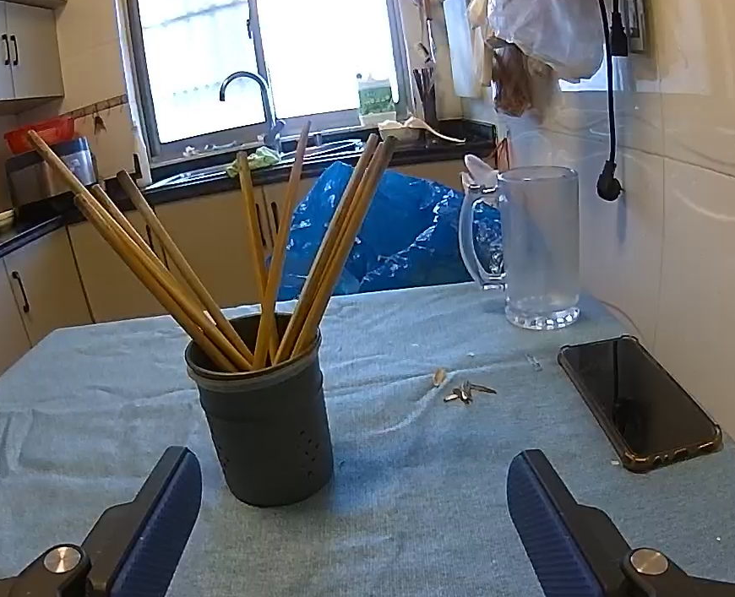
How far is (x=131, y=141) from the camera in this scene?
196.9 centimetres

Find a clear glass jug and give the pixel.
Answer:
[536, 249]

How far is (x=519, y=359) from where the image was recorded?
0.441 meters

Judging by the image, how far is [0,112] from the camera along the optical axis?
1.655 m

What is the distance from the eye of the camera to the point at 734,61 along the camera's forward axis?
1.174ft

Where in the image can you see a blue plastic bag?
[397,232]

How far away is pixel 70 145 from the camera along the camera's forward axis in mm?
1502

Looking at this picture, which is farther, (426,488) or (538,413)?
(538,413)

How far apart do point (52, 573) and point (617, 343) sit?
452mm

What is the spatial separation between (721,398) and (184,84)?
7.281 feet

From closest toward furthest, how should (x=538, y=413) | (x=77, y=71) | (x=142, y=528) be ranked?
(x=142, y=528), (x=538, y=413), (x=77, y=71)

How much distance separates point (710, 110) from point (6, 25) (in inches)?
85.78

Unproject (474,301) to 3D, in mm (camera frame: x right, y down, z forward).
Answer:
(119, 3, 569)

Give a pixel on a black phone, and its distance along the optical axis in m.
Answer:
(638, 401), 0.342 m

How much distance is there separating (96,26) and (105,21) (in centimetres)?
4.6

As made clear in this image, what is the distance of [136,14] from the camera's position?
188.2 cm

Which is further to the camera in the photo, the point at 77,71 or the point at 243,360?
the point at 77,71

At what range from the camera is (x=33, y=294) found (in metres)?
1.347

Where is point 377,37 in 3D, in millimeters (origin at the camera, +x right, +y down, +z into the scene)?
(45, -1071, 1939)

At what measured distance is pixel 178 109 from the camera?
2.064 m
